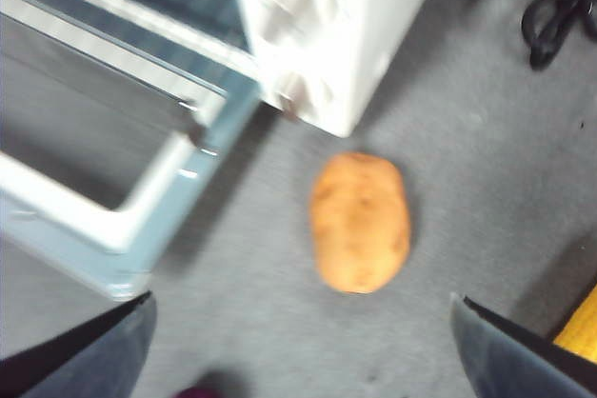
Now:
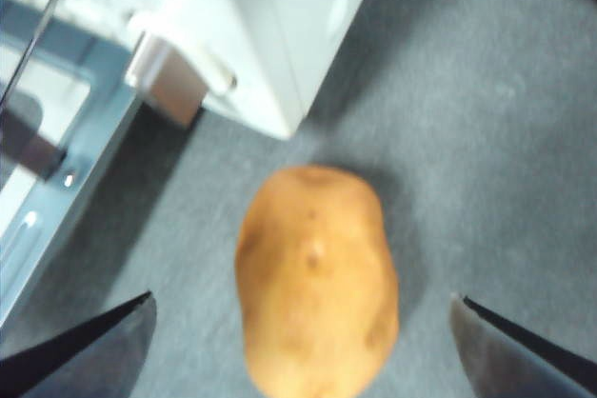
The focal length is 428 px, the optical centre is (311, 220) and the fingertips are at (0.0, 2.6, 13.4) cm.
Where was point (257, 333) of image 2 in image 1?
[329, 242]
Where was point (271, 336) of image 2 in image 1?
[338, 244]
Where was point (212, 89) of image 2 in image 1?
[312, 104]
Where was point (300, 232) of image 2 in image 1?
[359, 186]
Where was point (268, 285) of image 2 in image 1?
[338, 214]
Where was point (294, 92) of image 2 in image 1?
[354, 108]
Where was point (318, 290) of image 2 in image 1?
[367, 217]
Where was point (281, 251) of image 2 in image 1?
[347, 196]
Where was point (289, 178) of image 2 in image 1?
[348, 158]
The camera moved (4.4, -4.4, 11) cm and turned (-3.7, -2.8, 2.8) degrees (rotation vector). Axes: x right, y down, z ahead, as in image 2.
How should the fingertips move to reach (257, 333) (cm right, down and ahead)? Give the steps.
Match in image 1: (329, 242)
Lens distortion: small
Corrected for the turn = (329, 242) rotated by (3.7, 2.8, -2.8) degrees = (350, 213)
Disparity in y = 213 − 333 = -120 px
Pixels from centre = 213 − 220 = -7 px
Depth = (focal length × move down − pixels from centre × move ahead) ÷ disparity = (428 × (-4.4) − (-7) × 11) ÷ (-120) = (-1883.2 − (-77)) ÷ (-120) = -1806.2 ÷ (-120) = 15.1 cm
Right of the camera = (x − centre x) × depth ÷ focal length = (257 − 311) × 15.1 ÷ 428 = -1.9 cm
Down from the camera = (y − centre y) × depth ÷ focal length = (333 − 220) × 15.1 ÷ 428 = 4.0 cm
Offset = (right, down, depth) − fingertips = (-1.9, 4.0, 15.1) − (0.0, 2.6, 13.4) = (-1.9, 1.4, 1.7) cm
Would the fingertips close on that exact spot? no
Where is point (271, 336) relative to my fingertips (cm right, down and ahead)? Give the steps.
Match in image 1: (338, 244)
Lens distortion: small
Corrected for the turn = (338, 244) rotated by (3.7, 2.8, -2.8) degrees = (359, 215)
Disparity in y = 215 − 336 = -121 px
Pixels from centre = 215 − 220 = -5 px
Depth = (focal length × move down − pixels from centre × move ahead) ÷ disparity = (428 × (-4.4) − (-5) × 11) ÷ (-121) = (-1883.2 − (-55)) ÷ (-121) = -1828.2 ÷ (-121) = 15.1 cm
Right of the camera = (x − centre x) × depth ÷ focal length = (271 − 311) × 15.1 ÷ 428 = -1.4 cm
Down from the camera = (y − centre y) × depth ÷ focal length = (336 − 220) × 15.1 ÷ 428 = 4.1 cm
Offset = (right, down, depth) − fingertips = (-1.4, 4.1, 15.1) − (0.0, 2.6, 13.4) = (-1.4, 1.5, 1.7) cm
Would the fingertips close on that exact spot? no
